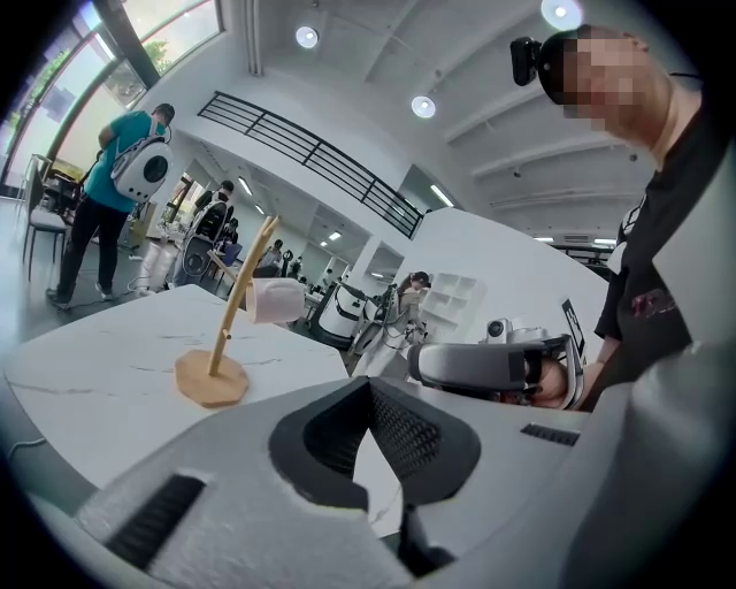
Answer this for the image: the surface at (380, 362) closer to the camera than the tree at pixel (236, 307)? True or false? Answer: false
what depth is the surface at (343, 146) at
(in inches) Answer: approximately 122 in
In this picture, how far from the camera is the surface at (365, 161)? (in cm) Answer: approximately 334 cm
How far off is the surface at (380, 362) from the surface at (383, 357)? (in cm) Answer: approximately 8 cm
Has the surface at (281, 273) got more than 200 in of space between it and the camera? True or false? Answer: false
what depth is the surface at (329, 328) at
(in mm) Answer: approximately 2684 mm
